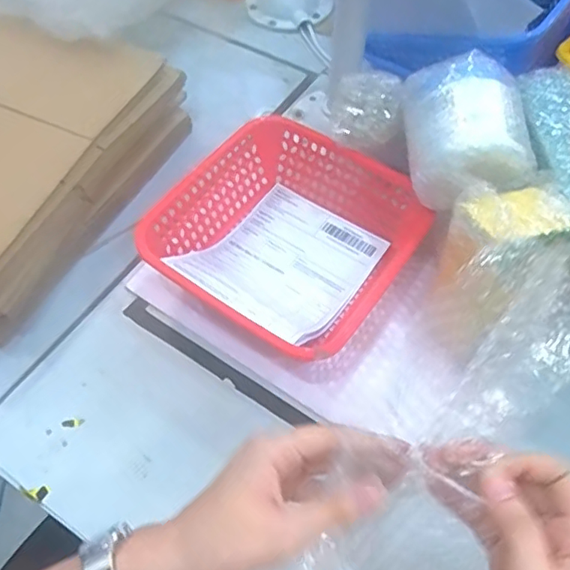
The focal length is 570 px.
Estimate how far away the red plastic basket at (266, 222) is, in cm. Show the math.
Edges: (192, 170), (383, 294)
Physical span ~ 22.9 cm
Span in pixels = sqrt((383 - 192)**2 + (294 - 170)**2) = 228 px
Distance = focal length * physical span / span in pixels = 570 * 22.9 / 228 = 57.2 cm
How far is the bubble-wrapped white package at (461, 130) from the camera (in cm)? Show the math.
Edges: (461, 54), (504, 190)
Physical span ~ 12.7 cm
Span in pixels = sqrt((504 - 461)**2 + (190 - 54)**2) = 143 px
Distance = focal length * physical span / span in pixels = 570 * 12.7 / 143 = 50.6 cm
